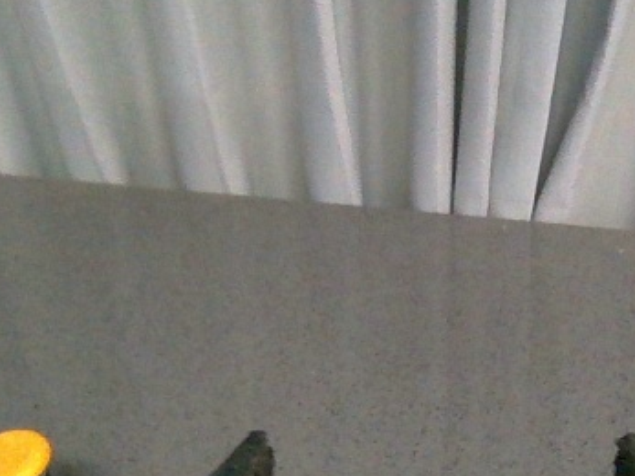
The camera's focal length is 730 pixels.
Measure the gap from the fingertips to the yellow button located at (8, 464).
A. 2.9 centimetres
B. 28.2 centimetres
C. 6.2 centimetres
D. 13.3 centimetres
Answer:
B
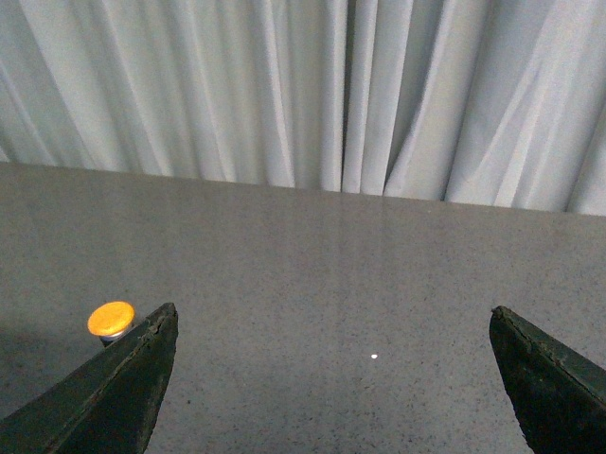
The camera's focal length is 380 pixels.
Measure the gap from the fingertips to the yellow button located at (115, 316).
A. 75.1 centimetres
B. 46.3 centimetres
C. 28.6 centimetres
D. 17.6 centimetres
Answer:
C
